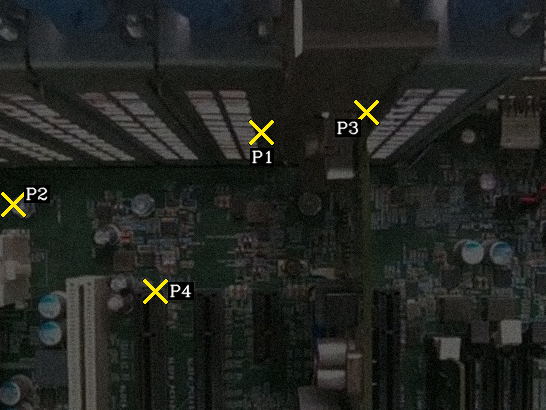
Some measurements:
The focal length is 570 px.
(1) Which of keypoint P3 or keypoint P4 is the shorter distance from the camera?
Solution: Keypoint P3 is nearer.
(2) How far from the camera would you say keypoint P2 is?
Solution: I'd estimate 0.200 m.
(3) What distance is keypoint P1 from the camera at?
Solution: The depth is 0.145 m.
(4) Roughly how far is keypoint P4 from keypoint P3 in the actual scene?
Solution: Best guess: 0.107 m.
